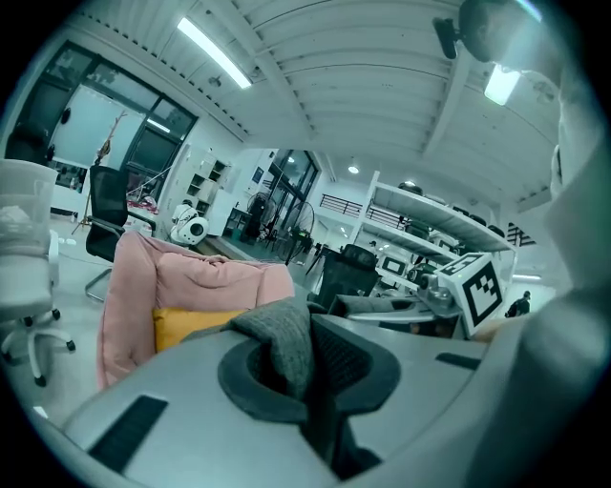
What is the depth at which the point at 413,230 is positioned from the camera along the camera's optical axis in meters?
1.39

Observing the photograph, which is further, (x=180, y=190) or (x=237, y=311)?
(x=180, y=190)

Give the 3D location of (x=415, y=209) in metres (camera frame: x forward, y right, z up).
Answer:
(1.446, 1.309, 0.407)

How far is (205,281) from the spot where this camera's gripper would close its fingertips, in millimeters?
446

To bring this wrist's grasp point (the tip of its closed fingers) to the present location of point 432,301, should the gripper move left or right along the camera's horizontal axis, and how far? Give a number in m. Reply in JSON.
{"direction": "right", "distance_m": 0.149}

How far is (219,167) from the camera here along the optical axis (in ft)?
8.65

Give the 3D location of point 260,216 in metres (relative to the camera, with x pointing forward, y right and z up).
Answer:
(4.444, -1.442, 0.848)

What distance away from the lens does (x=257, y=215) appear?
4.34m

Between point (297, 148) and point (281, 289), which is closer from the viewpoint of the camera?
point (281, 289)

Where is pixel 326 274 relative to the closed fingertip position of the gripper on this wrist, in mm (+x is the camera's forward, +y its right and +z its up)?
(1108, 178, -212)

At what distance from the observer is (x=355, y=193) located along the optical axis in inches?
241.14

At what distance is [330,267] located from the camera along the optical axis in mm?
1232

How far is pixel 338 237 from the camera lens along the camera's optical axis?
648.0 cm

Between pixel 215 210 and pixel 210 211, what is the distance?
107mm

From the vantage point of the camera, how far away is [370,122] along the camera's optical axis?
1.60 m

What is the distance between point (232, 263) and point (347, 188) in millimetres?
6733

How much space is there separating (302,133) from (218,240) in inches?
112.55

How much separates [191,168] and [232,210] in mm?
1544

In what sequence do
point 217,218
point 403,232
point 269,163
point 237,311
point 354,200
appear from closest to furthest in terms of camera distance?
point 237,311, point 403,232, point 217,218, point 269,163, point 354,200

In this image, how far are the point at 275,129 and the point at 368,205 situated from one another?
2.65 m

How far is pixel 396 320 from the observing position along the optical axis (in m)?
0.13

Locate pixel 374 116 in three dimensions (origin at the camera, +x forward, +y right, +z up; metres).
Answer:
(1.471, 0.942, 1.729)

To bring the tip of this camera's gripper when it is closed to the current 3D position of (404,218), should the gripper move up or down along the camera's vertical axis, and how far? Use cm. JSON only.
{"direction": "up", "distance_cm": 40.5}

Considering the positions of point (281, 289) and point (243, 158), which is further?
point (243, 158)

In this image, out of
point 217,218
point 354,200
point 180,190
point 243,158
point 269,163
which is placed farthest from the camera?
point 354,200

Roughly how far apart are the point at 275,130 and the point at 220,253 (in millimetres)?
2788

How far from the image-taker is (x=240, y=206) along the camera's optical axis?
3848 millimetres
